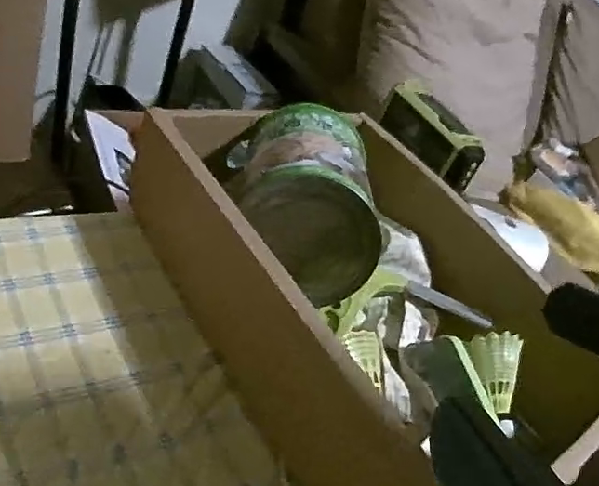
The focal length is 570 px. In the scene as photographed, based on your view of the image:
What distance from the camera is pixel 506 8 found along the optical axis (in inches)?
44.81

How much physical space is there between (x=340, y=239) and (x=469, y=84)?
846 mm

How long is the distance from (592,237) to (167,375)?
1080 millimetres

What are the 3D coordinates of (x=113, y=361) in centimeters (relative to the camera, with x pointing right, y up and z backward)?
(-11.5, -7.5, -34.3)

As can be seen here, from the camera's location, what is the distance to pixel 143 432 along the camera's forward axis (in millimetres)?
313

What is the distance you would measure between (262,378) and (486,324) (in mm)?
210

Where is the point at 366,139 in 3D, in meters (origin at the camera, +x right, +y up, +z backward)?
(0.066, 0.100, -0.554)

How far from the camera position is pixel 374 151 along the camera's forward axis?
549mm

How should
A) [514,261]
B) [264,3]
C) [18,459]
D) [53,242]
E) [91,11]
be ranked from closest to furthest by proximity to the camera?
[18,459] → [53,242] → [514,261] → [91,11] → [264,3]

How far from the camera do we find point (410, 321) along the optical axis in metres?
0.44

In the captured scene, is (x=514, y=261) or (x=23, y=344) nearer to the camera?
(x=23, y=344)

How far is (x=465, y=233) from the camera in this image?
0.48m

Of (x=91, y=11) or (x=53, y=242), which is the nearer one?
(x=53, y=242)

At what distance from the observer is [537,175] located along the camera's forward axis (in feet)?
3.91

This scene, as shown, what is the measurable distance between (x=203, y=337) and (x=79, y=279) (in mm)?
97

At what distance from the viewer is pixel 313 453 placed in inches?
12.05

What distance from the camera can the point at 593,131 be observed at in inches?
57.56

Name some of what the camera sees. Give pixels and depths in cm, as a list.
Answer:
- can (316, 202): 36.2 cm
